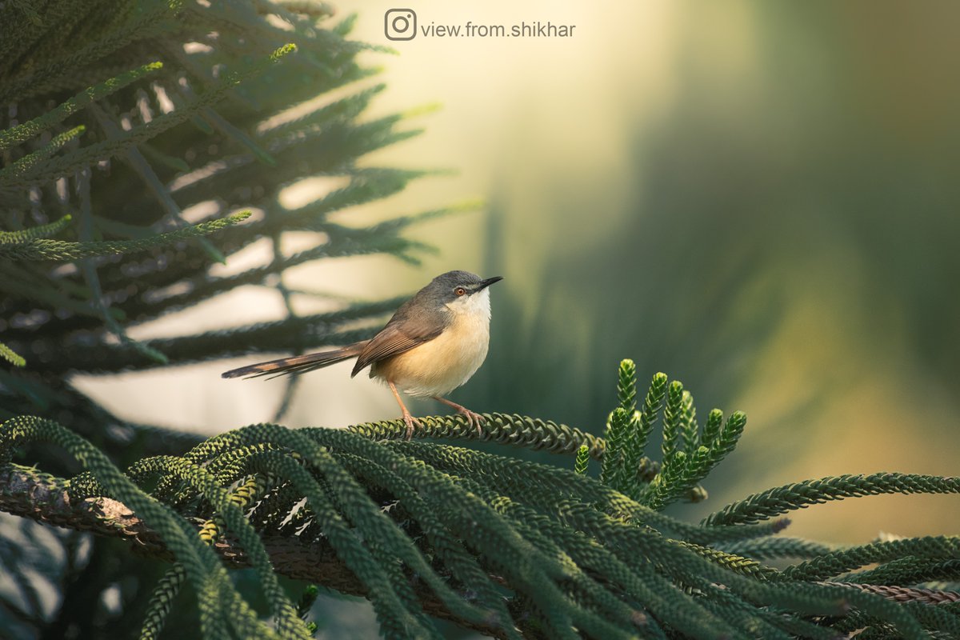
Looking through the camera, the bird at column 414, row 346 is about fifty-three centimetres away.
